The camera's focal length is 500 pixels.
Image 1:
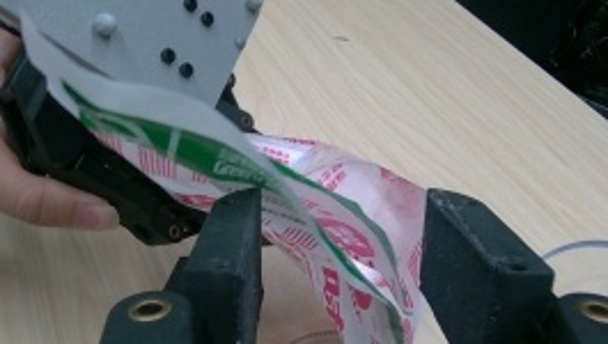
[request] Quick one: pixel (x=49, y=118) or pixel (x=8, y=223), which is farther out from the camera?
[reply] pixel (x=8, y=223)
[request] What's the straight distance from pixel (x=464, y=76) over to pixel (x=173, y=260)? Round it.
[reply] approximately 15 inches
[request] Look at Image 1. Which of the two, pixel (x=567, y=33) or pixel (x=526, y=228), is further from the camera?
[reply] pixel (x=567, y=33)
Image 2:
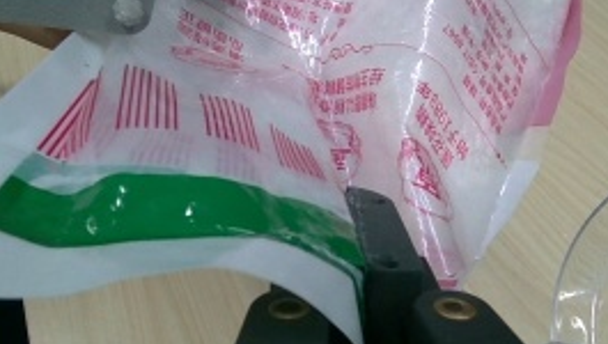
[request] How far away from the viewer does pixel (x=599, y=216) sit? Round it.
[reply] approximately 6 inches
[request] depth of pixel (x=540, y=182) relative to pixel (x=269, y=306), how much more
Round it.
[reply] approximately 10 inches
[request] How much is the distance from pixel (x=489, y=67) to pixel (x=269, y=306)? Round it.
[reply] approximately 4 inches
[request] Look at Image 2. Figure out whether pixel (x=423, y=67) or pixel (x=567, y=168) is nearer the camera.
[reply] pixel (x=423, y=67)
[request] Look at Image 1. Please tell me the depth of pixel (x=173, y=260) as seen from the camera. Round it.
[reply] approximately 12 inches
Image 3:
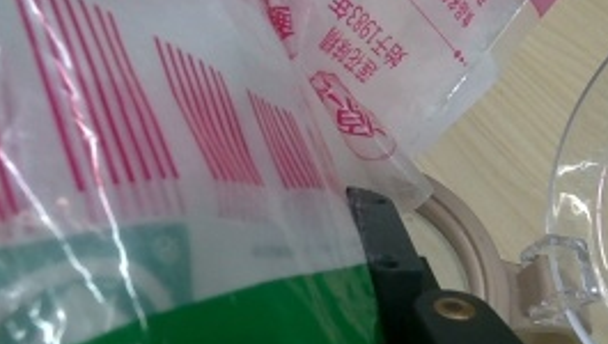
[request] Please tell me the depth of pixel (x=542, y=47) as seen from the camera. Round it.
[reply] approximately 13 inches
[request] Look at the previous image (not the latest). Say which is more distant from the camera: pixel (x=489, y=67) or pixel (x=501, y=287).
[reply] pixel (x=501, y=287)
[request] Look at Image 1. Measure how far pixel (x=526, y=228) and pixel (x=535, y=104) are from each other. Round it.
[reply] approximately 8 inches
